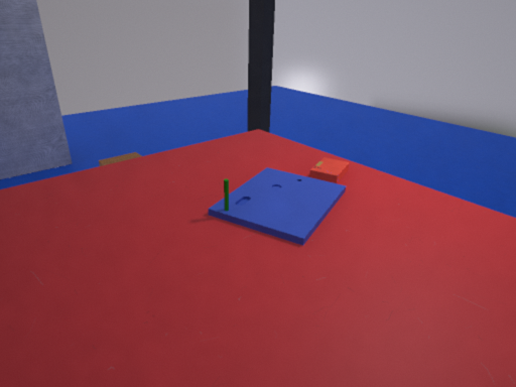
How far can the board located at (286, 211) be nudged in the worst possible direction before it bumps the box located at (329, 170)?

Roughly 0.7 inches

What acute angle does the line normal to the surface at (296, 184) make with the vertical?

Roughly 1 deg

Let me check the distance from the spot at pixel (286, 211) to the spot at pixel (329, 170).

Roughly 6.3 inches

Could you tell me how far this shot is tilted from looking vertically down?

Roughly 63 deg

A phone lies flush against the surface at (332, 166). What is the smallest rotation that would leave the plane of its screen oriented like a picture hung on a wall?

Roughly 90 deg

